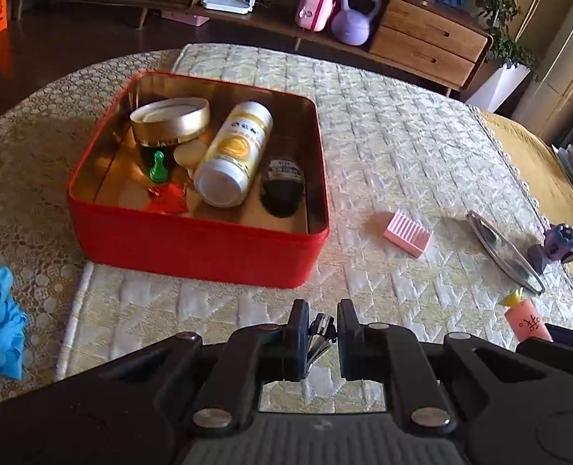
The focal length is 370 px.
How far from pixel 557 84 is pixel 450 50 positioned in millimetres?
607

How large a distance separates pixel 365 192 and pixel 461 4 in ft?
5.731

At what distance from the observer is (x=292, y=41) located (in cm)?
169.0

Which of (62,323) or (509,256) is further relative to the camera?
(509,256)

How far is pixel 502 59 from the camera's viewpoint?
4.451 ft

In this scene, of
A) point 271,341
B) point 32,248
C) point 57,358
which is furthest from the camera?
point 32,248

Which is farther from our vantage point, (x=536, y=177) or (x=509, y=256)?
(x=536, y=177)

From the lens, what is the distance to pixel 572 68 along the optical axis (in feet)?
4.155

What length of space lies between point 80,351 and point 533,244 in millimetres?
452

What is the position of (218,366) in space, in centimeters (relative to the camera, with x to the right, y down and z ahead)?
(-1.6, 3.2, 8.4)

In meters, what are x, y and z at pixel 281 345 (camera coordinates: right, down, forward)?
(-0.002, 0.033, 0.105)

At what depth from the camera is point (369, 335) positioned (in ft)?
0.339

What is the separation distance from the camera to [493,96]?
5.038 feet

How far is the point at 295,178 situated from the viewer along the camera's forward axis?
1.055 feet

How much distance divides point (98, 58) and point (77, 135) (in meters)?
1.271

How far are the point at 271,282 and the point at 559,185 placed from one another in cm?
56.1

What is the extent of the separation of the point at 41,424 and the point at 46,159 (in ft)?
1.099

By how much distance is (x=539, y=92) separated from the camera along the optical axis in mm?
1469

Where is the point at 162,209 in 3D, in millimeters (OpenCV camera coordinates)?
(-93, -17, 270)

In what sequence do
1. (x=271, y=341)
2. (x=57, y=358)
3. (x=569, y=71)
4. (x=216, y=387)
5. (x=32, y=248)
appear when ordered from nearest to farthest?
1. (x=216, y=387)
2. (x=271, y=341)
3. (x=57, y=358)
4. (x=32, y=248)
5. (x=569, y=71)

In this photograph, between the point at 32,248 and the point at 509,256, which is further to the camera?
the point at 509,256

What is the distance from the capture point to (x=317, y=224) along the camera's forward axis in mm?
278

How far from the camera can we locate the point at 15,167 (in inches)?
11.39
